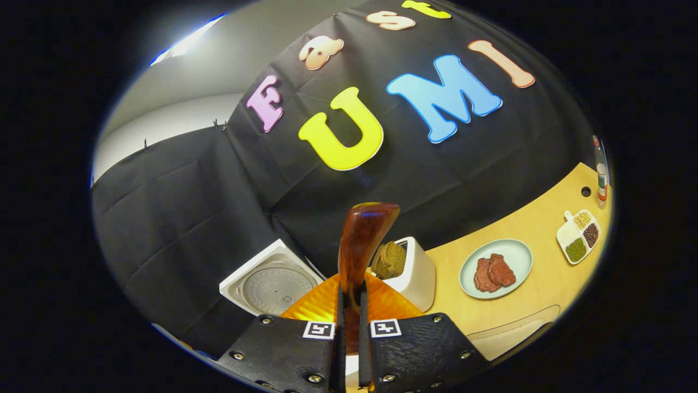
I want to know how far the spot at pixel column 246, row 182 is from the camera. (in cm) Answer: 102.4 centimetres
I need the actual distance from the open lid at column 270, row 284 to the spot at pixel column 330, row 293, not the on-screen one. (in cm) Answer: 35.5 centimetres
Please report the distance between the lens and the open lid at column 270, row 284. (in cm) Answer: 35.1 centimetres
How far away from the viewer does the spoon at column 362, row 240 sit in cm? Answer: 8.5 centimetres
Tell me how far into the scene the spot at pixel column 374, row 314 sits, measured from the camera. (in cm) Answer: 7.5 centimetres
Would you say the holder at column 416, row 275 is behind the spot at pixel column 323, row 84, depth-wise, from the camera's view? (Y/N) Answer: N
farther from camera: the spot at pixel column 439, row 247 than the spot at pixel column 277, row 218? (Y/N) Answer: N
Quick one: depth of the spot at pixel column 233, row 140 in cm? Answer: 104.8 centimetres
